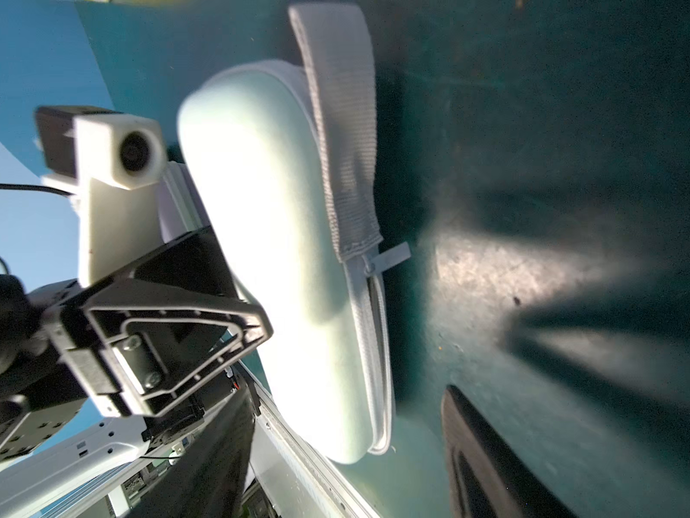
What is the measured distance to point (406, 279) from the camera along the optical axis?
0.123 m

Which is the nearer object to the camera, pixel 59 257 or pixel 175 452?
pixel 175 452

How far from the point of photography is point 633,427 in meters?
0.081

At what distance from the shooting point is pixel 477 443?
3.10 inches

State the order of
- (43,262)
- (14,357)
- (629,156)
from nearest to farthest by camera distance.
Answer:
(629,156) → (14,357) → (43,262)

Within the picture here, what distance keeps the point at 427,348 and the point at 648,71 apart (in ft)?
0.339

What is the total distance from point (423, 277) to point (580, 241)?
0.169ft

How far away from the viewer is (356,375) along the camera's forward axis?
0.129 metres

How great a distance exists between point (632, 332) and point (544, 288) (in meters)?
0.020

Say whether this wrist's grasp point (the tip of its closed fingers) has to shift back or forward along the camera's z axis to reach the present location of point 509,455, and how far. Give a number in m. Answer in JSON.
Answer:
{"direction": "back", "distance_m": 0.025}

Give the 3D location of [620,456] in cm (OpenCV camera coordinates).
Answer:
(7.8, 5.2, 8.7)

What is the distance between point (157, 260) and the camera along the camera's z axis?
0.179 m

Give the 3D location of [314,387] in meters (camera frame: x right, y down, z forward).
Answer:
(-0.014, 0.053, 0.133)

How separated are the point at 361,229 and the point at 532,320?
59mm

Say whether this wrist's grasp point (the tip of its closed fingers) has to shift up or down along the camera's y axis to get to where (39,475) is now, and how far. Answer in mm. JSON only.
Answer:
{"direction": "down", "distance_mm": 226}

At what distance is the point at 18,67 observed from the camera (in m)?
0.512

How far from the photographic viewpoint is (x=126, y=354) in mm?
143

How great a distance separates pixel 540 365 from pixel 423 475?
0.358 feet

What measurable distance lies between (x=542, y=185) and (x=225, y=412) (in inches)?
4.15

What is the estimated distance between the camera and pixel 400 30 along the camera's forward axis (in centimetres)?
8.8

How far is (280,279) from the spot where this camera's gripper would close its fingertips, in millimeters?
48

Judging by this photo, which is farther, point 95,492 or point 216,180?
point 95,492

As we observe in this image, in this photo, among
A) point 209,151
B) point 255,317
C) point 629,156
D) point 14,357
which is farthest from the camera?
point 14,357

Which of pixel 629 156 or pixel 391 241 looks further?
pixel 391 241

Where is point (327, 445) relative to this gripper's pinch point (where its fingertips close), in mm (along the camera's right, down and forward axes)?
(-8, 41, 53)

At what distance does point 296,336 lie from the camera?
0.123 metres

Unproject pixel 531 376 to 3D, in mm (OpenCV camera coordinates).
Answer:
(61, 35, 97)
